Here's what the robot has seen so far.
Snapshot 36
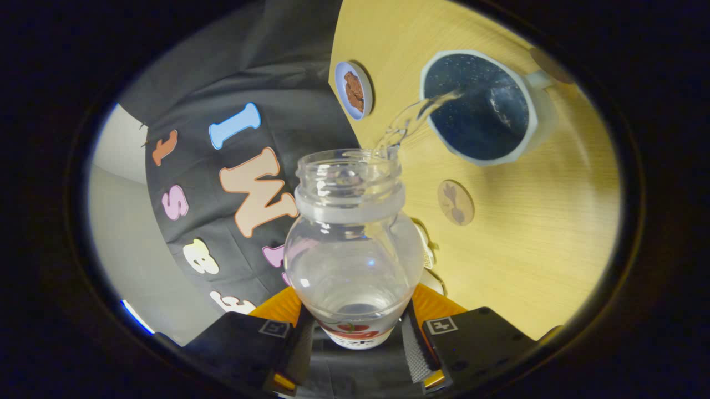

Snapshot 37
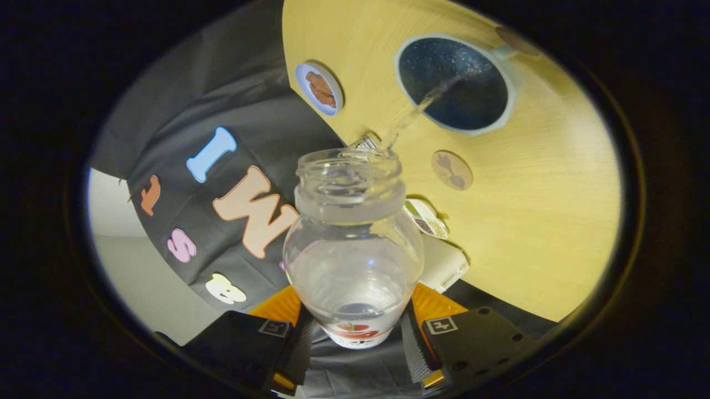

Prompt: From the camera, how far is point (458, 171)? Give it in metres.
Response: 0.256 meters

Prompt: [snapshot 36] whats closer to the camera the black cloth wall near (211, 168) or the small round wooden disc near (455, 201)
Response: the small round wooden disc

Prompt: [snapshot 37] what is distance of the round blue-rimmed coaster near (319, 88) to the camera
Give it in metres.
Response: 0.362 meters

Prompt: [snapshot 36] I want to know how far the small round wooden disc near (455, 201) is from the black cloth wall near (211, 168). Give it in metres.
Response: 0.955 meters

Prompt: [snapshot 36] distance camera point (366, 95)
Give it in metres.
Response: 0.328 meters

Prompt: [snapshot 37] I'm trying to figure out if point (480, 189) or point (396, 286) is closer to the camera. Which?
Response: point (396, 286)

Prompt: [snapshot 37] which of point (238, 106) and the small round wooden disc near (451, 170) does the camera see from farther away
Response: point (238, 106)

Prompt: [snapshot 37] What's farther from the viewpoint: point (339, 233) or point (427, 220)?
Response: point (427, 220)

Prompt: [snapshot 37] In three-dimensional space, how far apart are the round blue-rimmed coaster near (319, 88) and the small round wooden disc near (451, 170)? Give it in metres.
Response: 0.387 meters

